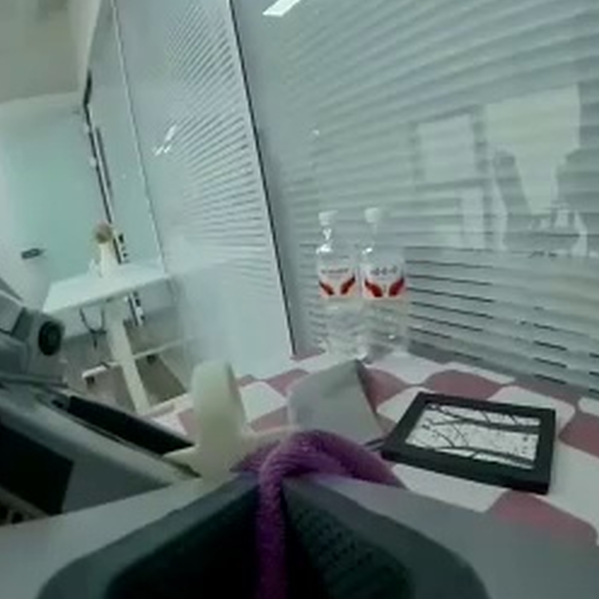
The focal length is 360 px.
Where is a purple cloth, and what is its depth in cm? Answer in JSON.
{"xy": [305, 452], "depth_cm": 10.5}
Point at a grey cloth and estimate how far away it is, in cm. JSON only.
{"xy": [332, 402], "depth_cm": 41.6}
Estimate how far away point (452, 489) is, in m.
0.270
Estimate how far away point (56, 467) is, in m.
0.097
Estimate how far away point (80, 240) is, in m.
3.060
